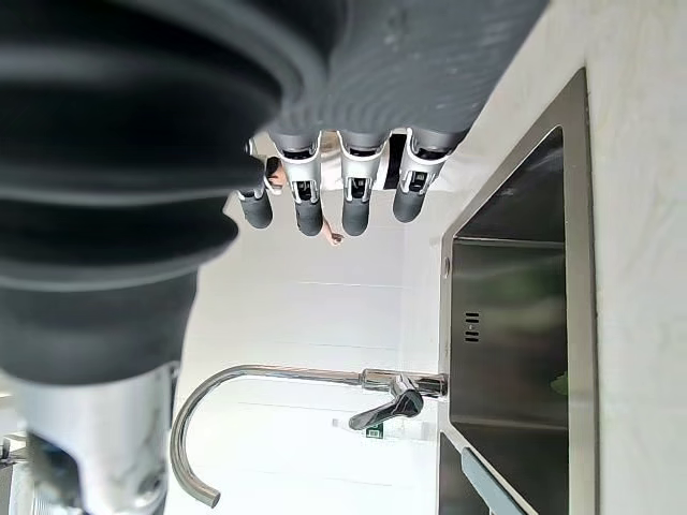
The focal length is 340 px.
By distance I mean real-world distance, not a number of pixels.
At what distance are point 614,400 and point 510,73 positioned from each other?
1.112ft

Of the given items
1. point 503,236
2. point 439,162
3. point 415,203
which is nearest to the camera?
point 439,162

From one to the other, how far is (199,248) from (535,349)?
1.790ft

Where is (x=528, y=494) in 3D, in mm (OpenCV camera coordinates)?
(188, 205, 315)

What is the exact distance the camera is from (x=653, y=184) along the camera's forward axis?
0.575 feet

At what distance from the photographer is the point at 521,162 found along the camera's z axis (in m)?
0.321

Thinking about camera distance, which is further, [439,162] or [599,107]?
[599,107]

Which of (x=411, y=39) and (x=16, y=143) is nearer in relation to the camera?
(x=16, y=143)

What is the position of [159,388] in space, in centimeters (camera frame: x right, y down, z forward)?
(-3.5, 2.4, 7.0)

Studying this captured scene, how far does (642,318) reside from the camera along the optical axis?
0.579 feet

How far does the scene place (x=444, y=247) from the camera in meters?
0.570

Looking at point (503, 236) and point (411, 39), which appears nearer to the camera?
point (411, 39)

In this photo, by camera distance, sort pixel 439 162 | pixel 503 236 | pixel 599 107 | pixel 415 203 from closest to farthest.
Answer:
pixel 439 162 → pixel 415 203 → pixel 599 107 → pixel 503 236

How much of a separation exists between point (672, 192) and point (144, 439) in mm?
239

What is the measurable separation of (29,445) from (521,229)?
0.525 metres

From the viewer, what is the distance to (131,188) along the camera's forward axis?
49 mm

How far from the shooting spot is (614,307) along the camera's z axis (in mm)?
198

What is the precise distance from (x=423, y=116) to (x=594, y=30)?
0.242 meters

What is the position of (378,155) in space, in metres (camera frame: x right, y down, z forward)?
(0.023, -0.052, 0.147)

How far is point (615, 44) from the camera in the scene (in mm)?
205

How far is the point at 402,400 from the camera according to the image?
498 mm

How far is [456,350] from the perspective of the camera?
509 millimetres

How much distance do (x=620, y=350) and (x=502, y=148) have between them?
26.1 cm
